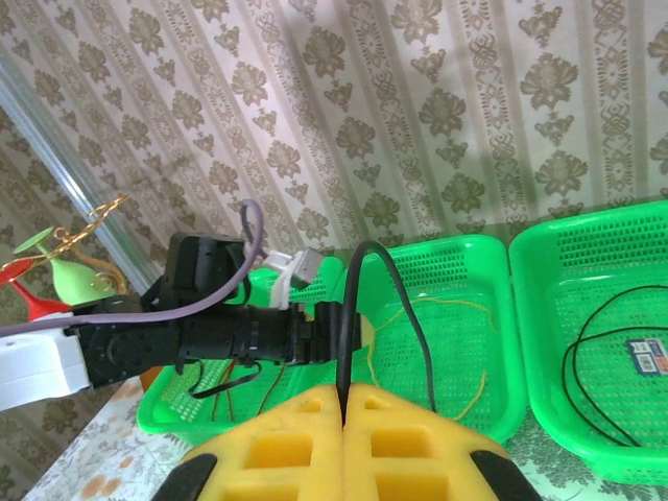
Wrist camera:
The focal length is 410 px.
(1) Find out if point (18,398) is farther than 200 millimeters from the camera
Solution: yes
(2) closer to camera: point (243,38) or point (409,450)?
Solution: point (409,450)
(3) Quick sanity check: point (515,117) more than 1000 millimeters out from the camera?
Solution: no
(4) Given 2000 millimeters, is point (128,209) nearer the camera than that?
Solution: yes
